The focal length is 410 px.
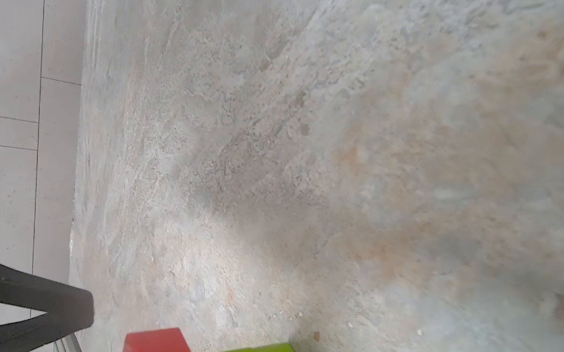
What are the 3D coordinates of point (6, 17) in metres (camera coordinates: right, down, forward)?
(-0.383, -0.203, 0.561)

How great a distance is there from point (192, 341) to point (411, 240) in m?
0.173

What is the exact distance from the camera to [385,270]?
145 mm

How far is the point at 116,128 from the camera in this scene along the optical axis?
16.31 inches

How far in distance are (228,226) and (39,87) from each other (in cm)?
51.3

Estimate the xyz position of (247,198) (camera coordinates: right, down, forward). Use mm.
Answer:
(-19, 12, 216)

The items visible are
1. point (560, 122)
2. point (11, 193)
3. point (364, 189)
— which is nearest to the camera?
point (560, 122)

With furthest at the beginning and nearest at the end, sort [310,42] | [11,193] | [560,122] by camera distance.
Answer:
[11,193], [310,42], [560,122]

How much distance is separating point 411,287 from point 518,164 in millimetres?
46

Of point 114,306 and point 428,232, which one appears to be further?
point 114,306

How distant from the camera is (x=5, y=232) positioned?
59.0cm

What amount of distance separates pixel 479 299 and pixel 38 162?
0.651m

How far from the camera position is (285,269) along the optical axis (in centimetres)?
18.6

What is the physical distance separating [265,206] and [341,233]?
0.051m

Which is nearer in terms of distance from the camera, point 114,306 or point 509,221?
point 509,221

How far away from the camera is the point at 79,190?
545mm

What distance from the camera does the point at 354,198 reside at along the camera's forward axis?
6.24 inches

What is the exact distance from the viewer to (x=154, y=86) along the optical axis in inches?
13.12

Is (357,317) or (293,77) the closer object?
(357,317)

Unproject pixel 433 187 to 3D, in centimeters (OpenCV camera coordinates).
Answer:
(4.6, 0.5, 13.5)

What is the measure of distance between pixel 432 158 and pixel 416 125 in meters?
0.012

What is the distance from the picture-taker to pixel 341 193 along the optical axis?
6.44 inches

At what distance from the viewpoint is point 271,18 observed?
0.212 metres
